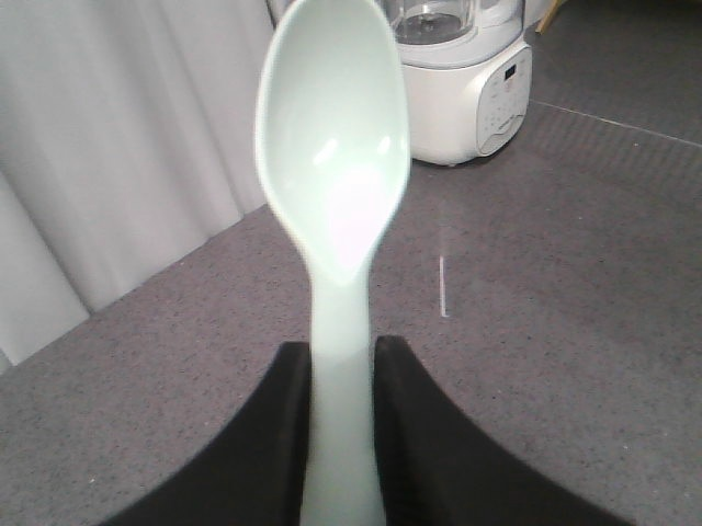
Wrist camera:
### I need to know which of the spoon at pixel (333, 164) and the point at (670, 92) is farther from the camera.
The point at (670, 92)

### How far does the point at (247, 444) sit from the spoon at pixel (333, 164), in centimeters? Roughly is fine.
8 cm

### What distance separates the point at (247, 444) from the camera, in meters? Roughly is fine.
0.08 m

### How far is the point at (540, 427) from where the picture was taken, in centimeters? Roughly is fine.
49 cm

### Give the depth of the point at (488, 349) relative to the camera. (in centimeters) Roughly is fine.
55 cm

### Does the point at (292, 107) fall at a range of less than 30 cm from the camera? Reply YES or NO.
YES

